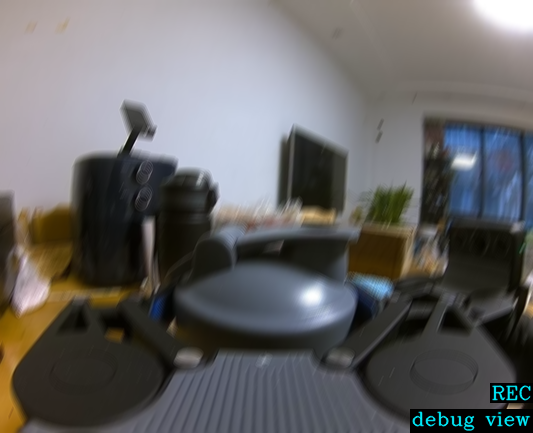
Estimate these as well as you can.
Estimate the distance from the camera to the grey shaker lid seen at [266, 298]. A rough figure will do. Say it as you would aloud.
Nine centimetres
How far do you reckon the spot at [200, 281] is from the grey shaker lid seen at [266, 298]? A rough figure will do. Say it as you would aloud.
Three centimetres
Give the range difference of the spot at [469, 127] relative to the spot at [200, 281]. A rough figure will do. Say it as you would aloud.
Two hundred forty-five centimetres
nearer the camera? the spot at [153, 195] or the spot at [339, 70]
The spot at [153, 195]
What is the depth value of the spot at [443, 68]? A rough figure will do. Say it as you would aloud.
One hundred eighty-two centimetres
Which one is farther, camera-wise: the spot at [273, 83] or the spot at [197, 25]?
The spot at [273, 83]
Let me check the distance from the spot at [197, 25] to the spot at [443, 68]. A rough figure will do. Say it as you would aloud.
Two hundred thirty-six centimetres
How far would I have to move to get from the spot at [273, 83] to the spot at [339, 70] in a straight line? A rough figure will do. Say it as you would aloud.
One hundred twenty-two centimetres
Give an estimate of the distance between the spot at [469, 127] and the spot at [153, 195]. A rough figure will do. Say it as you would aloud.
Three hundred eighty-three centimetres
